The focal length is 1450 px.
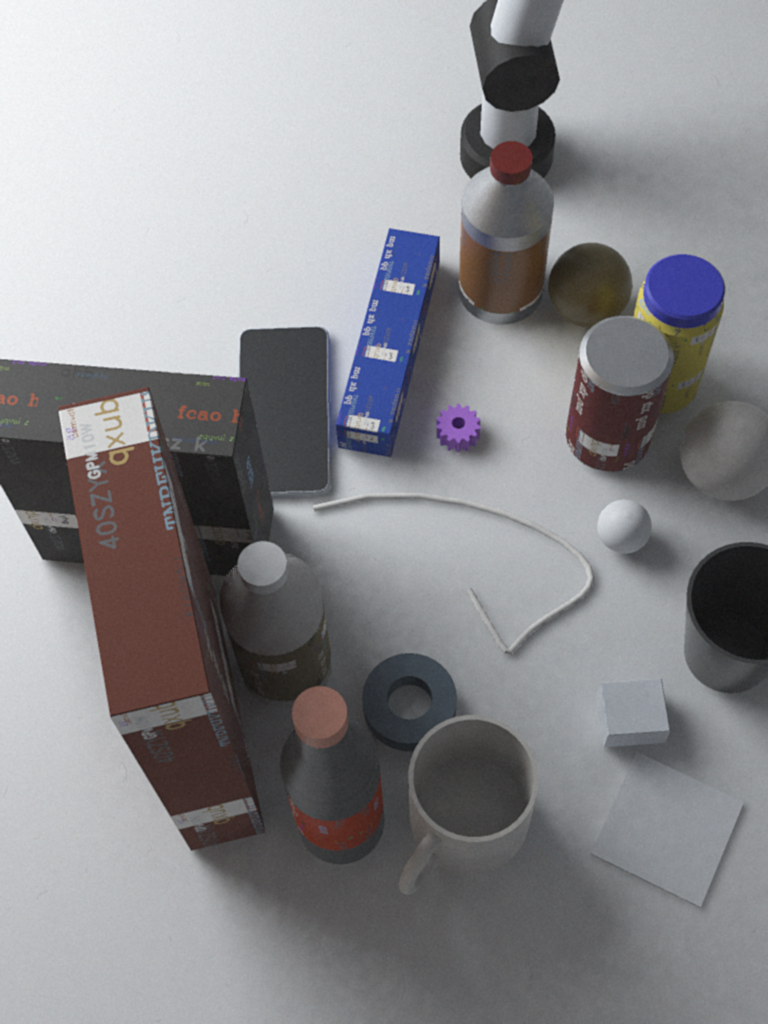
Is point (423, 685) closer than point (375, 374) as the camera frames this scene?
Yes

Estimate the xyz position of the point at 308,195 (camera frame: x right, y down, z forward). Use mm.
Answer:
(-65, -271, 1242)

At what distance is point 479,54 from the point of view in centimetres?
113.2

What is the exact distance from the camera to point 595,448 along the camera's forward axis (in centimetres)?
108.4

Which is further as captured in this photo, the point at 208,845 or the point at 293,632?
the point at 208,845

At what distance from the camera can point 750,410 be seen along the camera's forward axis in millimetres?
1057

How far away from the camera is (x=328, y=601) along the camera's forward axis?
1.073 metres

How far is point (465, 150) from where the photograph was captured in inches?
48.05

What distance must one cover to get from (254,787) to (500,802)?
0.169 metres

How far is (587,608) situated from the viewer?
1065mm

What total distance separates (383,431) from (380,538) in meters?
0.081

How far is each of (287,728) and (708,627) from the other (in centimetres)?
31.3

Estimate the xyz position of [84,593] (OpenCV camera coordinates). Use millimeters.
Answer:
(-223, 61, 1081)

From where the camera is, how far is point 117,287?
1.204 meters

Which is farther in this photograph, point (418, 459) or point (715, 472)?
point (418, 459)

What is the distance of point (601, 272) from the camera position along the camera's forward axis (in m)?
1.120

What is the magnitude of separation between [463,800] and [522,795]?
0.041 m
